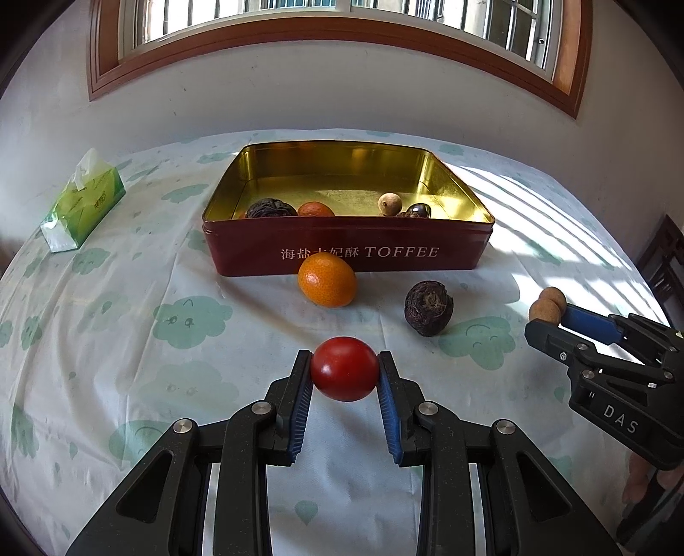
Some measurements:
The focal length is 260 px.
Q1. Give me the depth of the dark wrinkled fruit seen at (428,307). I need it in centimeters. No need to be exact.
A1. The dark wrinkled fruit seen at (428,307) sits about 16cm away.

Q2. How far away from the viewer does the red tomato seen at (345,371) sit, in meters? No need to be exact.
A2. About 0.10m.

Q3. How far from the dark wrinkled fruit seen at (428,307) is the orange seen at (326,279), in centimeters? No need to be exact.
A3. It's about 7cm.

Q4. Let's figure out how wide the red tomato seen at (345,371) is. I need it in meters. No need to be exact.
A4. 0.03m, roughly.

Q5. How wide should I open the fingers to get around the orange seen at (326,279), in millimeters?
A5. I'd put it at 39mm.

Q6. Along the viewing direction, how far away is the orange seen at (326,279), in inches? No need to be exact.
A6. Estimated at 6in.

